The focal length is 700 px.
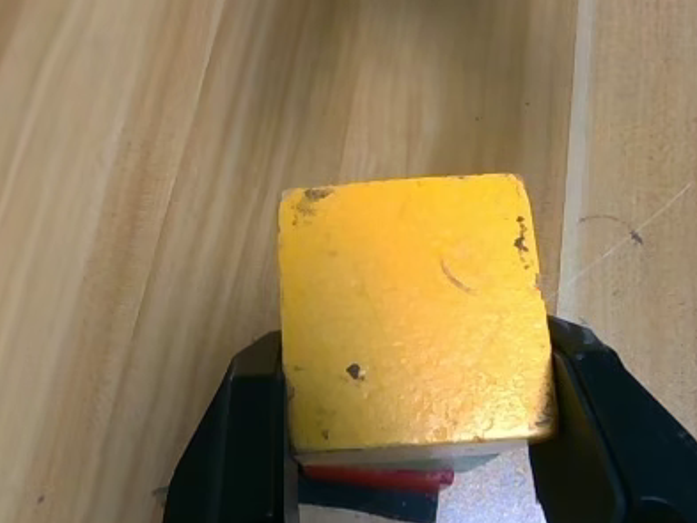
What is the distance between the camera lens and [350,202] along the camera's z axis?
0.121 meters

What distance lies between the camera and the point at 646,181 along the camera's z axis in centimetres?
26.2

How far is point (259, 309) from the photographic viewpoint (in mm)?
236

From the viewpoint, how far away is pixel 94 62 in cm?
26.6

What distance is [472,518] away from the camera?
0.217 m

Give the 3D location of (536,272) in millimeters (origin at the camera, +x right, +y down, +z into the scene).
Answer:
(31, 2, 117)

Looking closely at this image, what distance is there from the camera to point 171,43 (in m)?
0.271

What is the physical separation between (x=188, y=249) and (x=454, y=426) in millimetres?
154

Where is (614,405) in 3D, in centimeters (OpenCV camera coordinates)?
(3.8, 2.1, 10.1)

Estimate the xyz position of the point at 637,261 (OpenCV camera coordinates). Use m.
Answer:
(0.101, 0.000, 0.251)

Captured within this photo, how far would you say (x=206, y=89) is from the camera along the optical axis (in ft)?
0.871

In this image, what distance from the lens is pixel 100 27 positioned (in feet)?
0.890

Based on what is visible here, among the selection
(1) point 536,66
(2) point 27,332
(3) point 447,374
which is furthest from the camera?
(1) point 536,66

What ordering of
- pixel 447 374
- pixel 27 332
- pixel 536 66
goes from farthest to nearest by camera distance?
1. pixel 536 66
2. pixel 27 332
3. pixel 447 374

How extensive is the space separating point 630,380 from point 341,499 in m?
0.129

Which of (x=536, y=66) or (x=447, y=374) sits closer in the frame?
(x=447, y=374)

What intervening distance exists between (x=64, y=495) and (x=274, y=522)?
15.2 centimetres

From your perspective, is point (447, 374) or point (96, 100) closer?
point (447, 374)

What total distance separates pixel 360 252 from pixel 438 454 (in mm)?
38

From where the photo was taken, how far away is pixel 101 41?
10.60 inches

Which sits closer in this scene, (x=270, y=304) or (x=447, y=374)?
(x=447, y=374)

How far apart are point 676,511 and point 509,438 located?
2.9 cm

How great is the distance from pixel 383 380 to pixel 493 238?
30 mm
